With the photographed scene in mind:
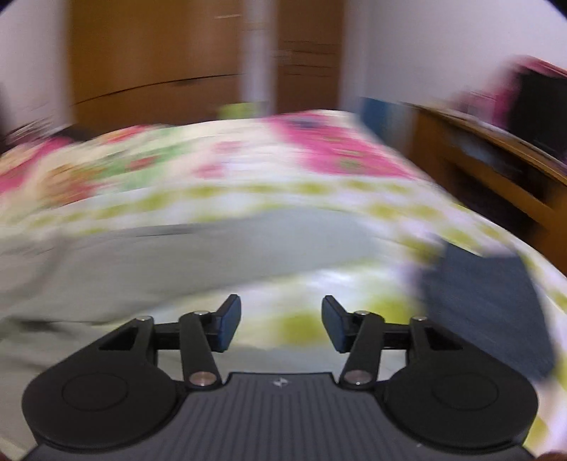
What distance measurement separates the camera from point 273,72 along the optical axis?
227.3cm

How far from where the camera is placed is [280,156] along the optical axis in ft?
2.186

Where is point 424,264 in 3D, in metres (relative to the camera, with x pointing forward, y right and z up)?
(0.343, 0.212, -0.043)

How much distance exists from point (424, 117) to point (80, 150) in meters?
1.632

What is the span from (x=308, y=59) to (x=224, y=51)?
983mm

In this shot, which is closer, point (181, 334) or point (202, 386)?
point (202, 386)

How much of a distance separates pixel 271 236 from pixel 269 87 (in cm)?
247.0

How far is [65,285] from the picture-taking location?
29.2 cm

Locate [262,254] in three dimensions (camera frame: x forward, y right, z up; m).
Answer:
(0.362, -0.024, -0.026)

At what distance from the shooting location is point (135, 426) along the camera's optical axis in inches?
1.37

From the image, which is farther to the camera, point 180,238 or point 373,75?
point 373,75

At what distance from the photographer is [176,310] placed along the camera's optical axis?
283 mm

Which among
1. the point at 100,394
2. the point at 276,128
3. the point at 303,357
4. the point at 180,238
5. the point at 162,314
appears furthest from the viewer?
the point at 276,128

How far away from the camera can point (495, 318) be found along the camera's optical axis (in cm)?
22.7

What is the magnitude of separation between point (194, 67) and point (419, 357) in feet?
7.394

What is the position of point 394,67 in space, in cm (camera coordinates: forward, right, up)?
(177.8, 100.4, 146.1)

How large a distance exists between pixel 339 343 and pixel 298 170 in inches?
22.01

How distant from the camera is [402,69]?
169.0 centimetres

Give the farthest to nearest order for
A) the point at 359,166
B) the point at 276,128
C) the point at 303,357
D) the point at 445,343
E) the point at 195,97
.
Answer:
the point at 195,97
the point at 276,128
the point at 359,166
the point at 303,357
the point at 445,343

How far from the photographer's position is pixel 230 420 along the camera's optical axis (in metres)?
0.042

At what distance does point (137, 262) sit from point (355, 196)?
41.5cm

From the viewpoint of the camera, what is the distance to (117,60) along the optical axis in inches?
58.17

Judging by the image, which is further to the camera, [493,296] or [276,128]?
[276,128]
